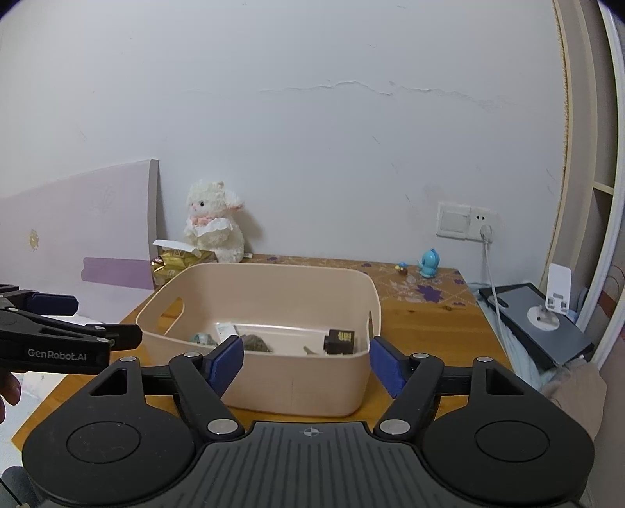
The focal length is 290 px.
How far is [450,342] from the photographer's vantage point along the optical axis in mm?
456

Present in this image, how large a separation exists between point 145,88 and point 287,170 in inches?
20.47

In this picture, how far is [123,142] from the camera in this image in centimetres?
70.0

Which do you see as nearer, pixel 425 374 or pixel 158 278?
pixel 425 374

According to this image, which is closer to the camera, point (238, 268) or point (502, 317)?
point (238, 268)

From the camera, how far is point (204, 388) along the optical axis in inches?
2.84

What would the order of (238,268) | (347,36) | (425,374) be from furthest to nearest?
(347,36) > (238,268) > (425,374)

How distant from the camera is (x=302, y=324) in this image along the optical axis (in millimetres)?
482

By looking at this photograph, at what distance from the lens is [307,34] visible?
1.734 feet

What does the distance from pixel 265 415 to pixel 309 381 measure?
0.321 feet

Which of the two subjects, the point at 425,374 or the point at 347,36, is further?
the point at 347,36

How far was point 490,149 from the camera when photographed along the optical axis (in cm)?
58.6

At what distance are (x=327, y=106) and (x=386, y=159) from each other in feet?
0.626

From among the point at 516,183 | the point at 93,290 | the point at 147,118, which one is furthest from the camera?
the point at 93,290

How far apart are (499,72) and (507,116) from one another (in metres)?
0.120

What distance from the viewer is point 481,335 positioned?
0.468 meters

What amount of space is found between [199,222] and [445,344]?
597mm

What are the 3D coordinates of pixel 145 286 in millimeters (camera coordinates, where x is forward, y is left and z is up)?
(771, 500, -34)

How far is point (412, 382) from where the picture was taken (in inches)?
3.06

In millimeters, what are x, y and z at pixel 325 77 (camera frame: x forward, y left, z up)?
(577, -32, 467)

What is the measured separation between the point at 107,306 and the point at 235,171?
0.648 m

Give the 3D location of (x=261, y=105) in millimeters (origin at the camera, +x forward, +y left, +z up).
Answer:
(626, 125, 417)

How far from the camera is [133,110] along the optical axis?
65.3 centimetres
